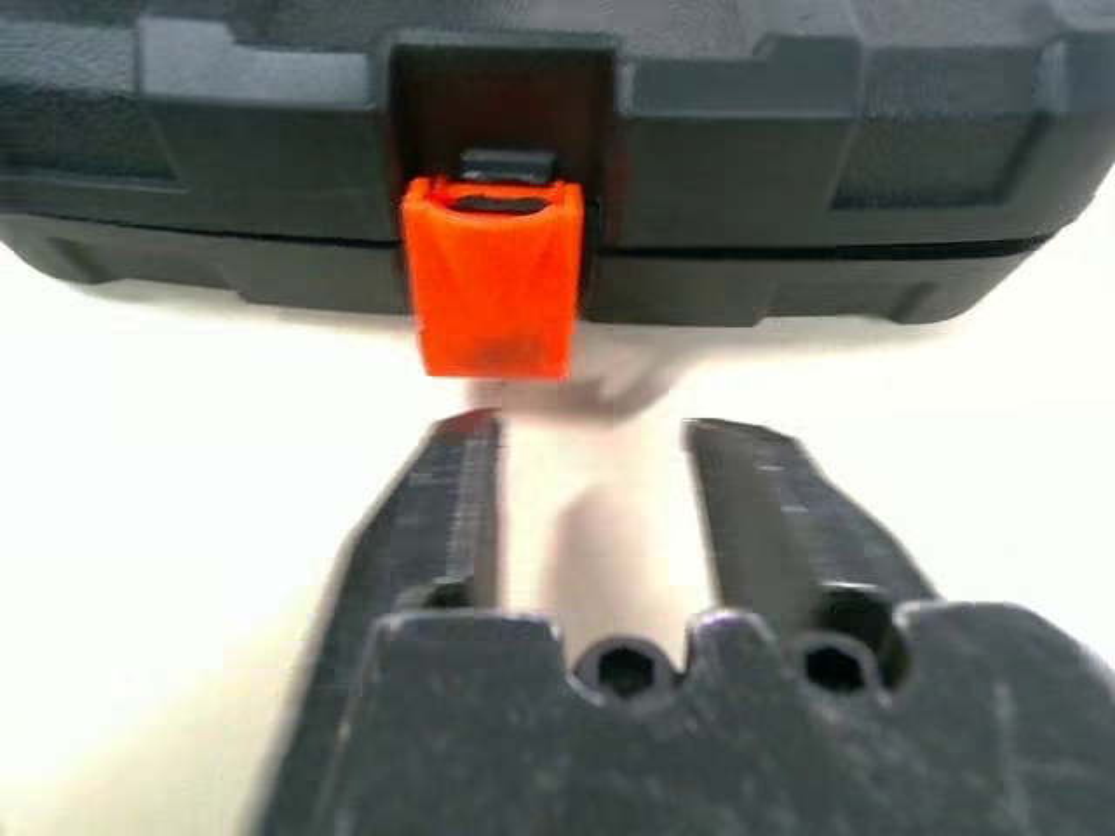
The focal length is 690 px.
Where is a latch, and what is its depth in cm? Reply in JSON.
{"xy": [492, 279], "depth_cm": 10.9}
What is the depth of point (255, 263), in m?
0.132
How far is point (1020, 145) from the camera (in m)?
0.105
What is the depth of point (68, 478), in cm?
13.0
